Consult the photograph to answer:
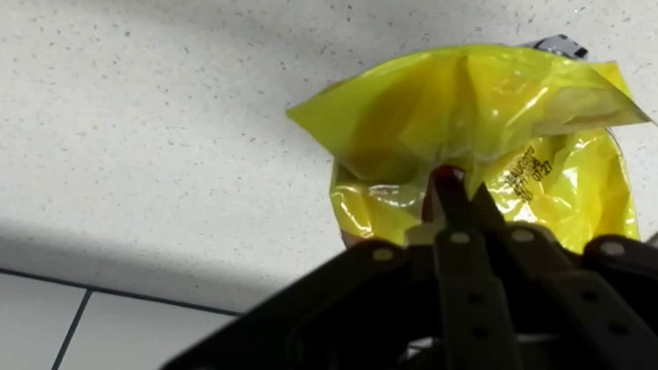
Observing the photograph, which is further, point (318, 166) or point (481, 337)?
point (318, 166)

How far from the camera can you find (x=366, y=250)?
12.1cm

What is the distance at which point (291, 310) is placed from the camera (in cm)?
10.4

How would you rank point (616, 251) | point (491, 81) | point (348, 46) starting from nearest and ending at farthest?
point (616, 251) → point (491, 81) → point (348, 46)

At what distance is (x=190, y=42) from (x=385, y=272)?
0.21 m

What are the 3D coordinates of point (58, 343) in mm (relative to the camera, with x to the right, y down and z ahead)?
(-221, 130, 473)

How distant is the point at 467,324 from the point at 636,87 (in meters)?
0.24

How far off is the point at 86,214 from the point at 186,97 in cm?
16.1

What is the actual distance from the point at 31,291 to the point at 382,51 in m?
0.39

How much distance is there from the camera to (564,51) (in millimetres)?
265

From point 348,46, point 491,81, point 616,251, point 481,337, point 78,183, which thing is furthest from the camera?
point 78,183

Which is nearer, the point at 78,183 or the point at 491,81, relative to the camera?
the point at 491,81

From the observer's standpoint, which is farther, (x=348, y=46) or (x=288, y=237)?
(x=288, y=237)

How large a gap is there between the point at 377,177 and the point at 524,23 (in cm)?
14.1

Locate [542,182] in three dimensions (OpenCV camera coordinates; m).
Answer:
(0.067, -0.001, 0.169)

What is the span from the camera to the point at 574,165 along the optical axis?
0.17 meters

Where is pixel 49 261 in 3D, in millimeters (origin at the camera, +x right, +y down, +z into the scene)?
(-237, 65, 488)

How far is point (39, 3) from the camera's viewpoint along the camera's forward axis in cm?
28.0

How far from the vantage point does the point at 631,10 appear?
9.73 inches

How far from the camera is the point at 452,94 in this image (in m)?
0.15

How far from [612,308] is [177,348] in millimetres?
448

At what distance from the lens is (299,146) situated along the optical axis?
1.120 feet

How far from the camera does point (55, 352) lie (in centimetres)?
46.8
